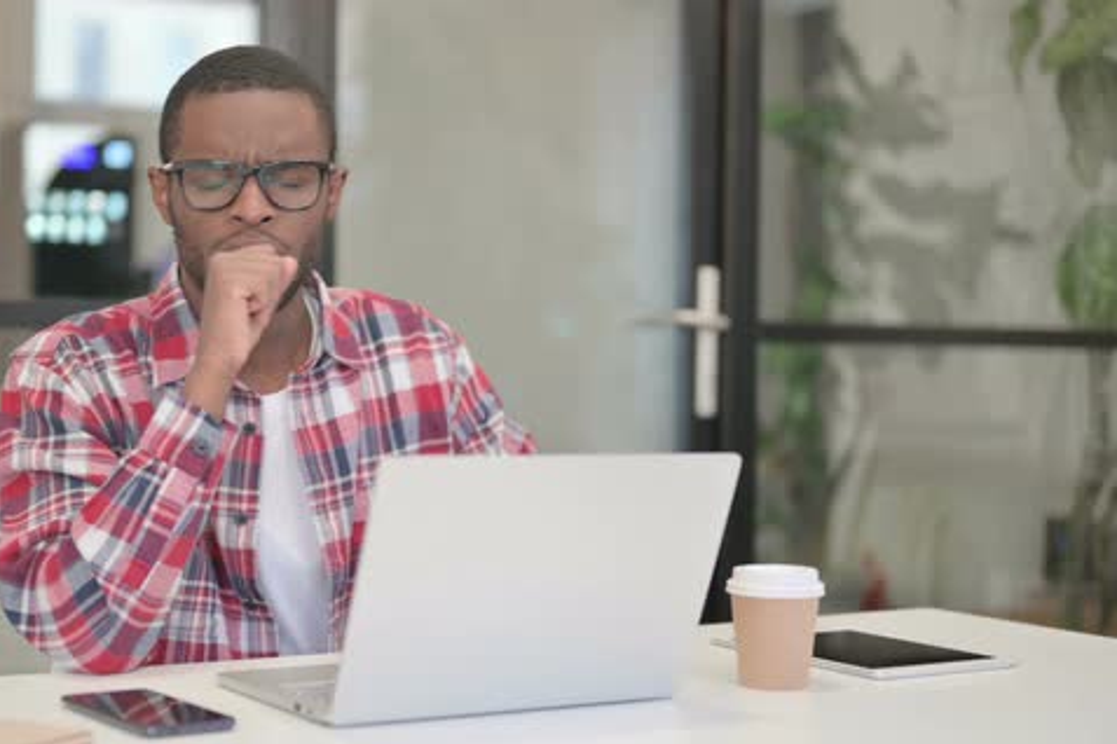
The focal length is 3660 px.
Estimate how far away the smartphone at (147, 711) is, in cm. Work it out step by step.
Edges: (62, 695), (232, 729)
Real size across the line of sight: about 10.7 cm
Size in pixels = sqrt((232 - 62)^2 + (729 - 695)^2) = 173 px
Distance from the camera = focal length * real size / size in pixels = 3660 * 10.7 / 173 = 226.4 cm
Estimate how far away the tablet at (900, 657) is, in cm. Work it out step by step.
Edges: (814, 633), (1006, 667)
Real size across the line of sight: about 13.2 cm
Size in pixels = sqrt((1006 - 814)^2 + (667 - 633)^2) = 195 px
Distance from the camera = focal length * real size / size in pixels = 3660 * 13.2 / 195 = 247.8 cm
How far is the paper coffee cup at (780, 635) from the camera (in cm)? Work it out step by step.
Edges: (775, 563), (775, 690)
Real size across the line of sight: about 8.3 cm
Size in pixels = 690 - 563 = 127 px
Distance from the camera = focal length * real size / size in pixels = 3660 * 8.3 / 127 = 239.2 cm
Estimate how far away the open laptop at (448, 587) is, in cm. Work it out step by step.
Edges: (219, 675), (684, 669)
Real size across the line of sight: about 28.6 cm
Size in pixels = sqrt((684 - 219)^2 + (675 - 669)^2) = 465 px
Distance from the camera = focal length * real size / size in pixels = 3660 * 28.6 / 465 = 225.1 cm
